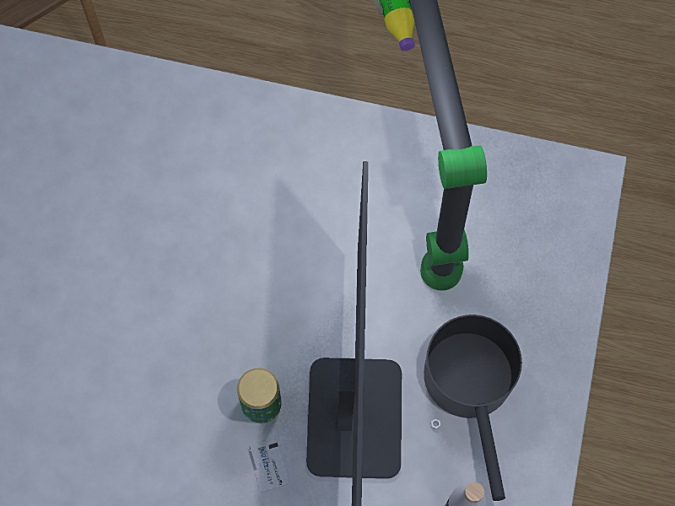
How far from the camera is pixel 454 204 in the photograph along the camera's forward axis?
186.8 cm

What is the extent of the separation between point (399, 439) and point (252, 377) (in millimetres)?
293

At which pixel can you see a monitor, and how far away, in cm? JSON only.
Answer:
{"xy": [378, 401], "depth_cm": 206.7}

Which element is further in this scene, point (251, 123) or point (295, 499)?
point (251, 123)

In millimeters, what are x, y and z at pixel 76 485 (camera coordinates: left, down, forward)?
(465, 414, 2015)

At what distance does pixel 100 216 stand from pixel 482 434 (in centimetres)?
85.1

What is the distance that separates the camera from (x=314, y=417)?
205.5 centimetres

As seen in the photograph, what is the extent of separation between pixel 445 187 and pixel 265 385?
48.3 cm

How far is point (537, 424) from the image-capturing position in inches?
81.21

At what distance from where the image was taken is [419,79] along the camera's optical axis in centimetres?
329.6

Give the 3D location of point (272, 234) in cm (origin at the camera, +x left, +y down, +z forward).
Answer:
(12.6, -3.7, 220.2)

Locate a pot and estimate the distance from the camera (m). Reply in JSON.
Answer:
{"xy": [474, 377], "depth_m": 2.091}

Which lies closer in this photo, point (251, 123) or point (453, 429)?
point (453, 429)

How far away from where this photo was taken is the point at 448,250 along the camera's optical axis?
6.624 feet

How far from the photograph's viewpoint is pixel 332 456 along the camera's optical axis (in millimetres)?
2027

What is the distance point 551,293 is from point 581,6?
1.519 meters

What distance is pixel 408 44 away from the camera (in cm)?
223.9

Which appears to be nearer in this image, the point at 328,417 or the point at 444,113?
the point at 444,113

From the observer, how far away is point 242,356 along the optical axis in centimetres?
210.8
